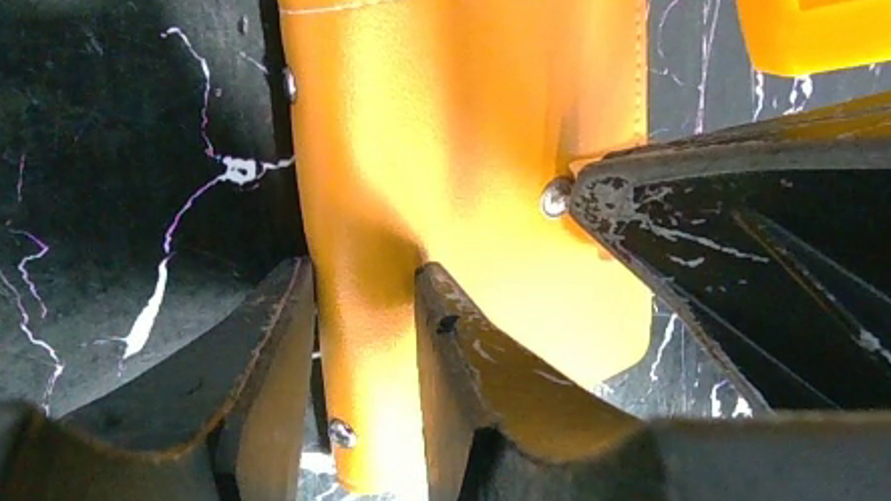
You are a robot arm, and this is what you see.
The orange cover at (459, 79) — depth?

Close to 14 centimeters.

Tell me the sideways offset of the orange cover at (459, 79) relative to the end effector.

Probably 2 centimeters to the right.

